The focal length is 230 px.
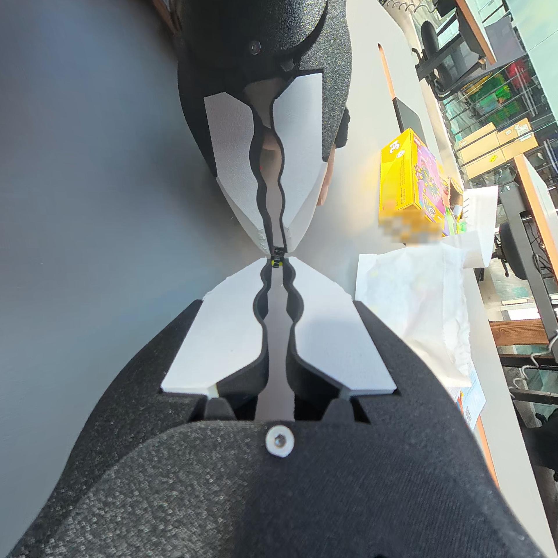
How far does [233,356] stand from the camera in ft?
0.235

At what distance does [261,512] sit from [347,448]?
20mm

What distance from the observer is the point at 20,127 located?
0.399ft

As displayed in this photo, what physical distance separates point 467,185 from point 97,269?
4.491m

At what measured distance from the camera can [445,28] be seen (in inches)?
86.61

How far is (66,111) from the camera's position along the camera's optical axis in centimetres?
13.5

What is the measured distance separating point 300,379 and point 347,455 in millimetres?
26

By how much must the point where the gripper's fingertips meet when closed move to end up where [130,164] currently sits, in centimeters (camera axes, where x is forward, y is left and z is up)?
(0.5, 9.4, 6.2)

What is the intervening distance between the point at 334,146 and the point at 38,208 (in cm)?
17.0

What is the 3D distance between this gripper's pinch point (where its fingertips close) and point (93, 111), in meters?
0.146

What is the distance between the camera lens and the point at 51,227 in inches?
4.71

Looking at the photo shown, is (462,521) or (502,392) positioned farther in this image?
(502,392)

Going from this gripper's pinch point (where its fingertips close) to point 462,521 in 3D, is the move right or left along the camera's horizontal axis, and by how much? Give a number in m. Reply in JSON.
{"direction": "right", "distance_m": 0.032}

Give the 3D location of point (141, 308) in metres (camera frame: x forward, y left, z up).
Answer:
(0.134, 0.079, -0.017)

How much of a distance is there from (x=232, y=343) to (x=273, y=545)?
4.6cm

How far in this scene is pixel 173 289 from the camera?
14.6cm

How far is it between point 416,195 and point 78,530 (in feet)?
1.099

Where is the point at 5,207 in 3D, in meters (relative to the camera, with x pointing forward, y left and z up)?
(0.112, 0.130, 0.034)

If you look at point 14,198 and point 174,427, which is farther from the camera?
point 14,198

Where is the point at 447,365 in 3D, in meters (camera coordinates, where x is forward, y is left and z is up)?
(0.170, -0.123, -0.063)

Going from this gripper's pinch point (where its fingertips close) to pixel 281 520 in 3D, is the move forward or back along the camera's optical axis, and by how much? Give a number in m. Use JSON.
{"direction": "back", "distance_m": 0.104}

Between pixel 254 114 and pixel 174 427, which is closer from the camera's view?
pixel 174 427

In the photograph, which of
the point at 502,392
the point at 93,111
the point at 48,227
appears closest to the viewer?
the point at 48,227

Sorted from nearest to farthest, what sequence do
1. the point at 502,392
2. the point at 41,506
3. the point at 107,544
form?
1. the point at 107,544
2. the point at 41,506
3. the point at 502,392

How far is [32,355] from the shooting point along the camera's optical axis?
0.106 metres

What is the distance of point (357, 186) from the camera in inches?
11.69

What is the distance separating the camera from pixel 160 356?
0.071m
